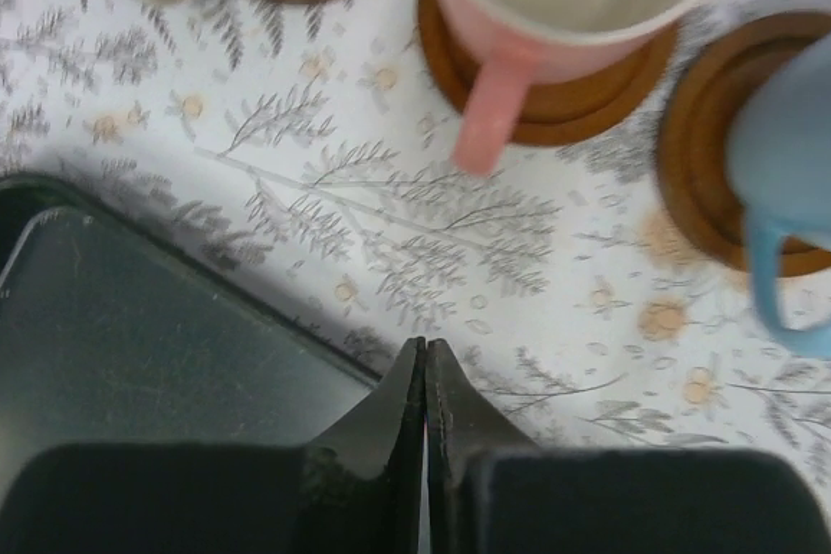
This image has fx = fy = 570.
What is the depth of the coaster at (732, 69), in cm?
23.0
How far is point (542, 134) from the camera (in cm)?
23.7
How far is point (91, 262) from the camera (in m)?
0.26
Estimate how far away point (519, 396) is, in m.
0.26
